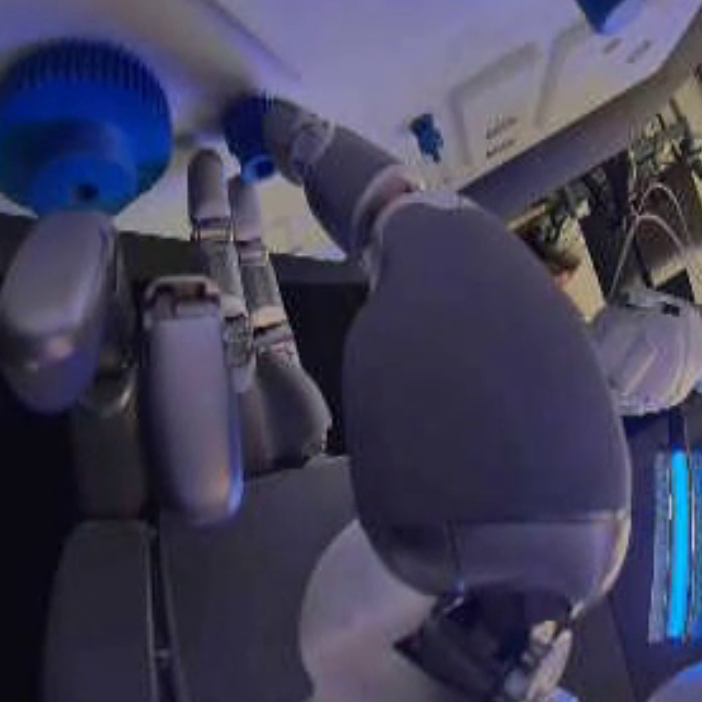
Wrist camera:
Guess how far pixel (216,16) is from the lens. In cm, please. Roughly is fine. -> 7 cm.
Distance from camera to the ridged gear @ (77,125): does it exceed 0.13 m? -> No.
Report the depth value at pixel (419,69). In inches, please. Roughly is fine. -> 5 in.
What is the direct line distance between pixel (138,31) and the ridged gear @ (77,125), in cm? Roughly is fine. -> 3 cm.
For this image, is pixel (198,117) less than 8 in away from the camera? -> Yes.
